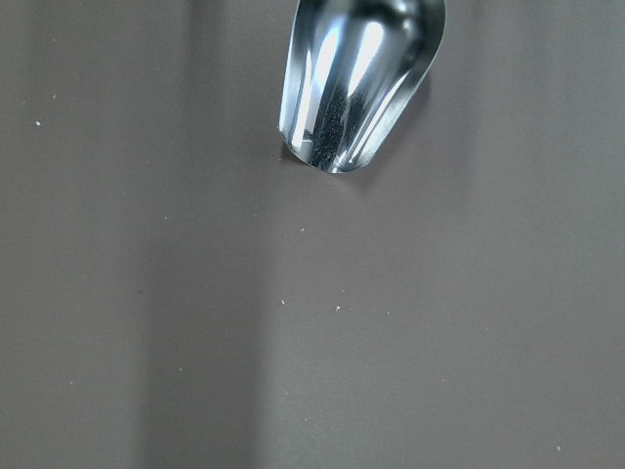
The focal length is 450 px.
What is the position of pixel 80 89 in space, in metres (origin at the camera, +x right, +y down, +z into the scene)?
(-0.173, -0.107, 0.335)

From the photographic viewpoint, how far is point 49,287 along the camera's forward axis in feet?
1.102

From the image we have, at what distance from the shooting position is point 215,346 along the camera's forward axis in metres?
0.334

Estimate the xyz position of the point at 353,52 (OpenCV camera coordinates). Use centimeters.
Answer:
(2.7, -12.2, 30.5)

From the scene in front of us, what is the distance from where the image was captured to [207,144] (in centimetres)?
33.3

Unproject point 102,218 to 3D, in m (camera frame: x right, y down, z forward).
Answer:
(-0.157, -0.011, 0.335)

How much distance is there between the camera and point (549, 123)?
1.076 feet

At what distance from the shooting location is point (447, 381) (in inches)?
13.01

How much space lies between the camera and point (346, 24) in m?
0.303

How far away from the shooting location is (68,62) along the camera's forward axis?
0.335 meters

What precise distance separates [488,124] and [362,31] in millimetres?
113

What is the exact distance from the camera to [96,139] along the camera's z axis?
1.098ft

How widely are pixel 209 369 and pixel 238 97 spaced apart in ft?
0.664

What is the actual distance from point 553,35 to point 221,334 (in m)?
0.327

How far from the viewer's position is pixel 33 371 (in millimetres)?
336

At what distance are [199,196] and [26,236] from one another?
133 mm

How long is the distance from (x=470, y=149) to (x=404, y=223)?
0.072 meters
